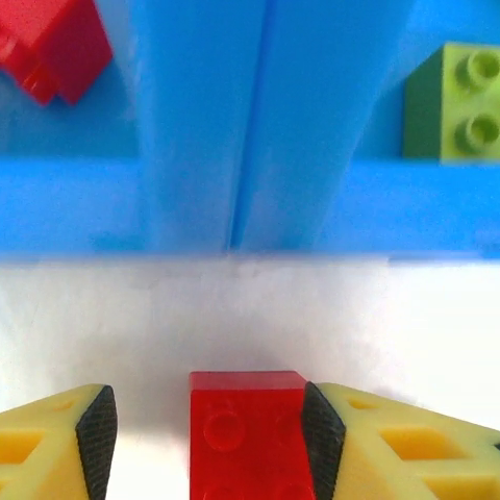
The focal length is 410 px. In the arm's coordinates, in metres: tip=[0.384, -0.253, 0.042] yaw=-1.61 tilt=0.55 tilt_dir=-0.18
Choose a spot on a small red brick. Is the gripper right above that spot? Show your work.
Small red brick: pixel (248, 438)
Going straight down, the gripper lands at: (207, 402)
Gap right in the image ≈ 0.009 m
Gap up in the image ≈ -0.008 m
Image right, in the arm's axes = (cos(yaw), sin(yaw)) = (cos(-1.61), sin(-1.61)) = (-0.039, -0.999)
Image up, in the arm's axes = (-sin(yaw), cos(yaw)) = (0.999, -0.039)
Move = gap right × image right + gap up × image up = 0.009 × (-0.039, -0.999) + (-0.008) × (0.999, -0.039) = (-0.008, -0.009) m
Target = tip + move = (0.384, -0.253) + (-0.008, -0.009) = (0.376, -0.262) m
Distance to move = √((-0.008)² + (-0.009)²) = 0.012 m
Lined up (within 0.02 m)? 0.012 < 0.02, so yes
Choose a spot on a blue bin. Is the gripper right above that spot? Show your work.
Blue bin: pixel (191, 198)
Going straight down, the gripper lands at: (207, 402)
Gap right in the image ≈ -0.007 m
Gap up in the image ≈ 0.039 m
Image right, in the arm's axes = (cos(yaw), sin(yaw)) = (cos(-1.61), sin(-1.61)) = (-0.039, -0.999)
Image up, in the arm's axes = (-sin(yaw), cos(yaw)) = (0.999, -0.039)
Move = gap right × image right + gap up × image up = -0.007 × (-0.039, -0.999) + 0.039 × (0.999, -0.039) = (0.039, 0.005) m
Target = tip + move = (0.384, -0.253) + (0.039, 0.005) = (0.423, -0.248) m
Distance to move = √(0.039² + 0.005²) = 0.039 m
Lined up (within 0.02 m)? 0.039 ≥ 0.02, so no
